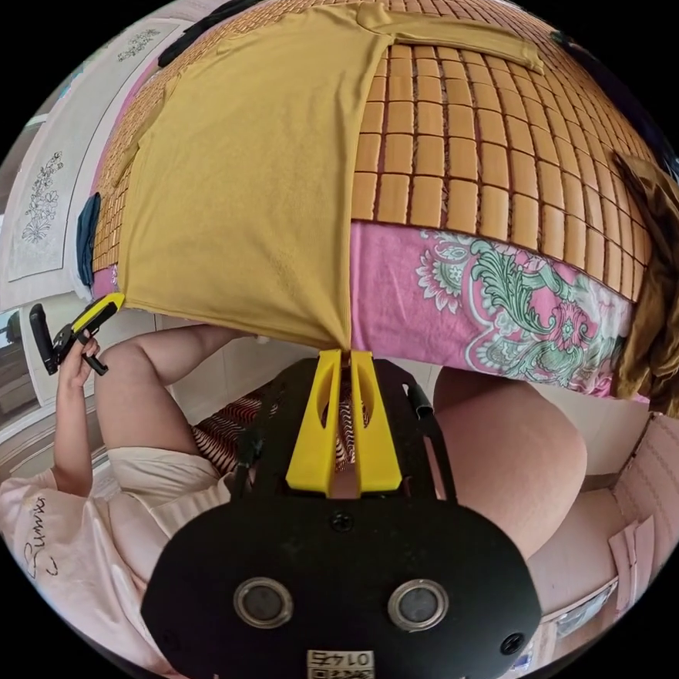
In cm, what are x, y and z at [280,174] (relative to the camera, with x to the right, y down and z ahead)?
(-5.6, -15.7, 16.9)

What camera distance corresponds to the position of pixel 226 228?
0.199m

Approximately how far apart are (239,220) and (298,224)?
0.073m

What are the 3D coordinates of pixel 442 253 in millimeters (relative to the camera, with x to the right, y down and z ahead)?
(78, -67, 148)

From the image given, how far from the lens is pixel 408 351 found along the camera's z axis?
0.186 m

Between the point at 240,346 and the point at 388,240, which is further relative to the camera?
the point at 240,346

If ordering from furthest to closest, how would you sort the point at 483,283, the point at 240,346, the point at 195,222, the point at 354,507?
the point at 240,346
the point at 195,222
the point at 483,283
the point at 354,507

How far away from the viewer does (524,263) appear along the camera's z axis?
126mm

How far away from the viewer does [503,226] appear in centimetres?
12.3

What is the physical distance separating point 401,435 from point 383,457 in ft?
0.037

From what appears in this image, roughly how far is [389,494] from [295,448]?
3.4cm

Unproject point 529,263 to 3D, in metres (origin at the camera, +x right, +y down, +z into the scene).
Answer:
(0.147, -0.062, 0.124)

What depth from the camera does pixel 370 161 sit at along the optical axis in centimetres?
14.6

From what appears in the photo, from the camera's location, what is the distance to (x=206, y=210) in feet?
0.665

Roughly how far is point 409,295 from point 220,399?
1.279 metres

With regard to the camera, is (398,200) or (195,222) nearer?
(398,200)

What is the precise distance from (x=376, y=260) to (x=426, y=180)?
0.254 ft

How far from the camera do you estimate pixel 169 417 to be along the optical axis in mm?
337

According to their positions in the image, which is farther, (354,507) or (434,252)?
(434,252)

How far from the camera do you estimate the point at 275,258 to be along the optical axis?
7.36 inches

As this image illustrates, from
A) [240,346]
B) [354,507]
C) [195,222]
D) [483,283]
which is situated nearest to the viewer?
[354,507]

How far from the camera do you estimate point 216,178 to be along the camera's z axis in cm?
19.0

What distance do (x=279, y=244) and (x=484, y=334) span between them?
192 millimetres
